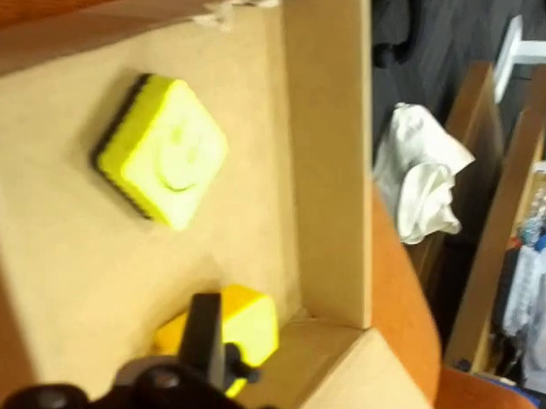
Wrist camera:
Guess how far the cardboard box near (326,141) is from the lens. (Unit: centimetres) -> 38.8 cm.
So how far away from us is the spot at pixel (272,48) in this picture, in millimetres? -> Somewhere near 367 mm.
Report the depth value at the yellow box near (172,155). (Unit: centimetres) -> I'd estimate 28.4 cm.
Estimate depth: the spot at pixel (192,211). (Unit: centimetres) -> Estimated at 30.2 cm.
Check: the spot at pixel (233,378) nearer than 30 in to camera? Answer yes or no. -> yes
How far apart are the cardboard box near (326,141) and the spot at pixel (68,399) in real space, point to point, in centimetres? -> Looks like 29.9 cm.
